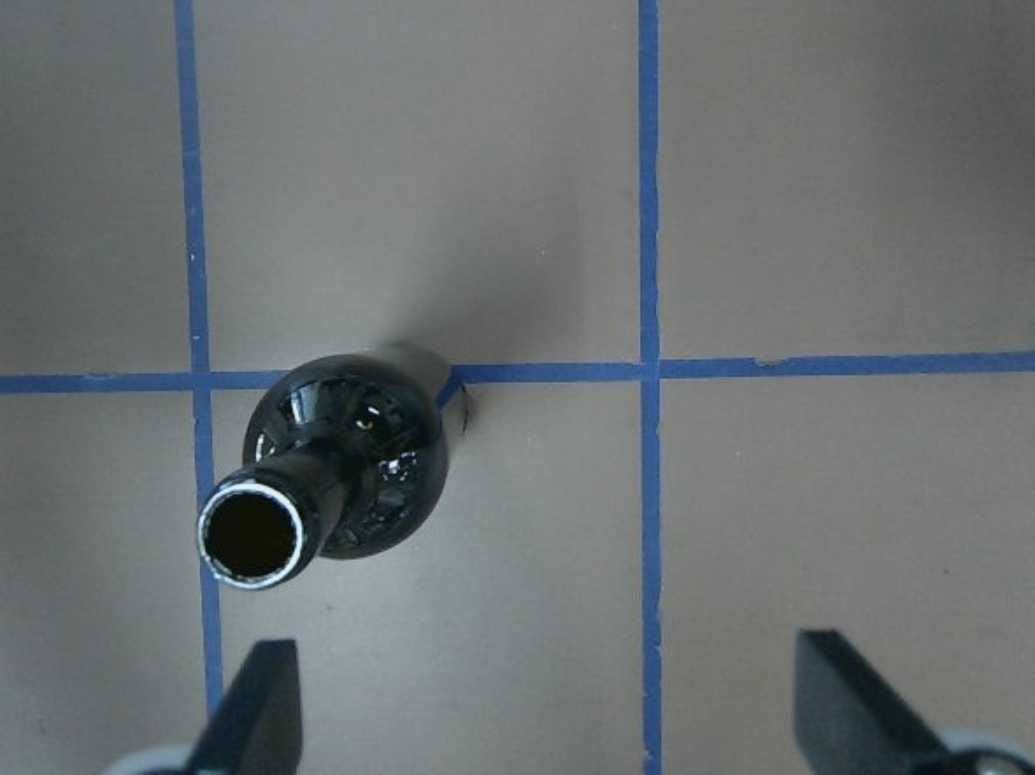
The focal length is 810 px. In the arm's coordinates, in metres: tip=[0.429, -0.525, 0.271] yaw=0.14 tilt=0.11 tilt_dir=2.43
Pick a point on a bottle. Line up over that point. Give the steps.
Bottle: at (346, 440)
Where the gripper would land: (544, 459)
Offset right in the image ≈ -0.062 m
Offset up in the image ≈ 0.031 m
Image right, in the arm's axes = (cos(yaw), sin(yaw)) = (cos(0.14), sin(0.14)) = (0.990, 0.140)
Image up, in the arm's axes = (-sin(yaw), cos(yaw)) = (-0.140, 0.990)
Move = offset right × image right + offset up × image up = -0.062 × (0.990, 0.140) + 0.031 × (-0.140, 0.990) = (-0.066, 0.022) m
Goal = tip + move = (0.429, -0.525) + (-0.066, 0.022) = (0.363, -0.503) m
Length of the move = √((-0.066)² + 0.022²) = 0.070 m
Lined up already (within 0.02 m)? 0.070 ≥ 0.02, so no
